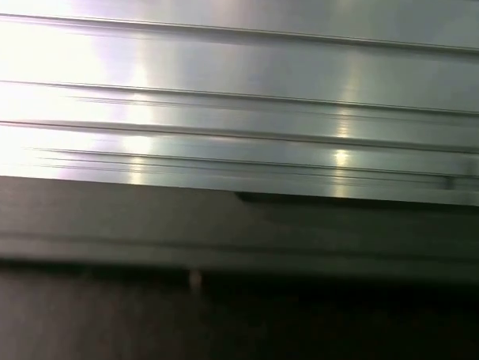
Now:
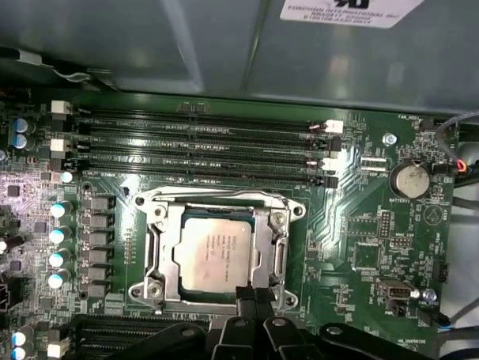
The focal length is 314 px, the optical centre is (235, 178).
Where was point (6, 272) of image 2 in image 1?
out of view
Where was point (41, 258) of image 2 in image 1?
out of view
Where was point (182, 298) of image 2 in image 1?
out of view
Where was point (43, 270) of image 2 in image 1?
out of view
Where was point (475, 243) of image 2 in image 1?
out of view
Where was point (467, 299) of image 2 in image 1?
out of view
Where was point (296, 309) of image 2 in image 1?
out of view
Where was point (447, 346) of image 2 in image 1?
out of view
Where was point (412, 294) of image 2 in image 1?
out of view
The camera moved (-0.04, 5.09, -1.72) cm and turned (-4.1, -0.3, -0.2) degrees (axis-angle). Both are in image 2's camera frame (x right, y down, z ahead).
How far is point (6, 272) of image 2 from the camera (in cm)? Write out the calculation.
Same point in image 1: out of view, so can't triangulate
Depth: about 18.6 cm
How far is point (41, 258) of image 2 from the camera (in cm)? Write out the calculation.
Same point in image 1: out of view, so can't triangulate
Depth: about 18.6 cm
